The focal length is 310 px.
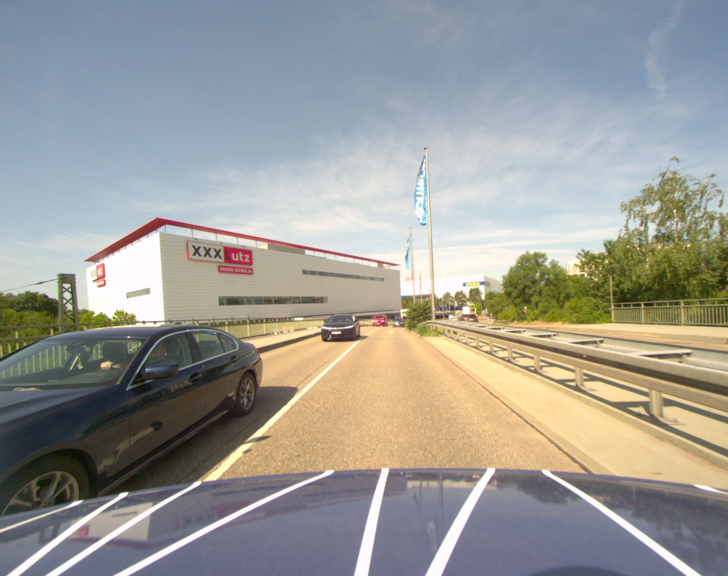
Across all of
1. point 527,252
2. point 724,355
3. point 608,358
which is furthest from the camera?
point 527,252

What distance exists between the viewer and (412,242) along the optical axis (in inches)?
1390

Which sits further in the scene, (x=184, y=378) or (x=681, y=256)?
(x=681, y=256)

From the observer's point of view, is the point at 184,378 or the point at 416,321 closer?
the point at 184,378

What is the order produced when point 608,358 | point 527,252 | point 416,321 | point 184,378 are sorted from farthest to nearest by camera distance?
point 527,252
point 416,321
point 608,358
point 184,378

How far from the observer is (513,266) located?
112 feet

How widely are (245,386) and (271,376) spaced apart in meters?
3.71

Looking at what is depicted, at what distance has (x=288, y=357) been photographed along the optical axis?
12.2 m

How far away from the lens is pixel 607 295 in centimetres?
2110

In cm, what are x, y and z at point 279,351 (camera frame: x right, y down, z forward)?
(-384, 293, 1456)

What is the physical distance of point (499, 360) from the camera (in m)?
7.84

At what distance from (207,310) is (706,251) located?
8895cm

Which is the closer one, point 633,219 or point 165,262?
point 633,219

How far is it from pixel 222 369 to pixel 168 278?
83.7m

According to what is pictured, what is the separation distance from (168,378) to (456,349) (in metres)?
9.48

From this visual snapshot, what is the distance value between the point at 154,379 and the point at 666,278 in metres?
21.8

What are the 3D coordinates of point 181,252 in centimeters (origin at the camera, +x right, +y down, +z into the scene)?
(-4315, -813, 7912)

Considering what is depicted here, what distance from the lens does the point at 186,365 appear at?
382cm

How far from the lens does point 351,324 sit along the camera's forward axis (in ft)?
58.4

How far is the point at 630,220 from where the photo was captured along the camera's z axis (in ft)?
53.8

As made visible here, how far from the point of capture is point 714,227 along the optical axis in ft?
47.5

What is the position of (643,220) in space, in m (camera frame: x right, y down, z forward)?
(14.14, -3.37, 15.12)

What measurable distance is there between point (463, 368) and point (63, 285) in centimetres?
1275
